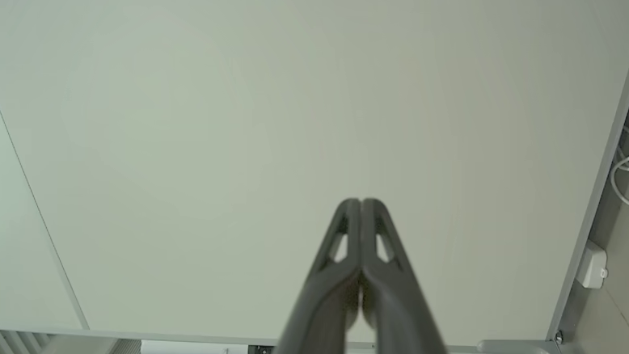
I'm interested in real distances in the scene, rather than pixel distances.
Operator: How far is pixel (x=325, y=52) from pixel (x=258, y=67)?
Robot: 12.0 centimeters
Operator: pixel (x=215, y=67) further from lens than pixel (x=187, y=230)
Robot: no
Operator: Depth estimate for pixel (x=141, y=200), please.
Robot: 86.1 centimeters
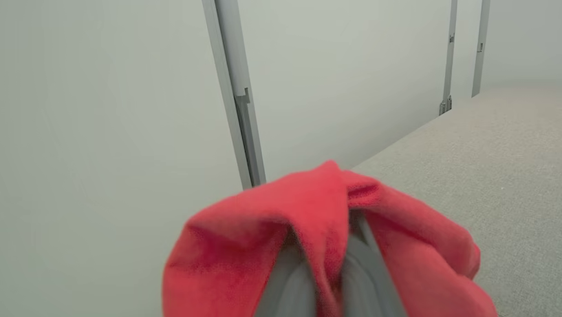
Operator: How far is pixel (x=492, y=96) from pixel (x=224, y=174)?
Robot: 82.1 centimeters
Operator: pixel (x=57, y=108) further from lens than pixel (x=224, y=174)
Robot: no
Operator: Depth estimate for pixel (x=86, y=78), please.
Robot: 57.1 centimeters
